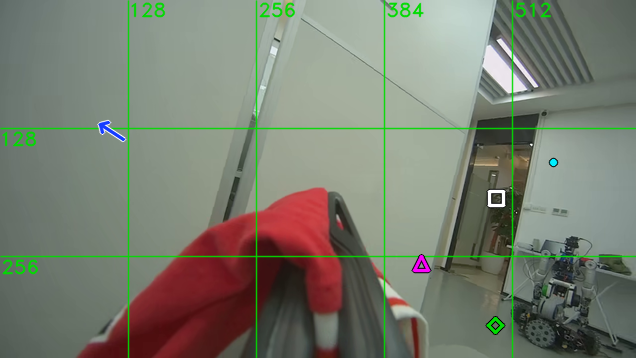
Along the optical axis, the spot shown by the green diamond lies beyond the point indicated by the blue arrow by 5.3 ft.
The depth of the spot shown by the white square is 13.3 ft.
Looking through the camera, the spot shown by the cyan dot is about 9.8 ft away.
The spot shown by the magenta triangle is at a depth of 3.8 ft.
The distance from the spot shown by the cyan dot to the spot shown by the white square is 3.9 ft.
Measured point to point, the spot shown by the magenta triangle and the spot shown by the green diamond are 5.6 ft apart.
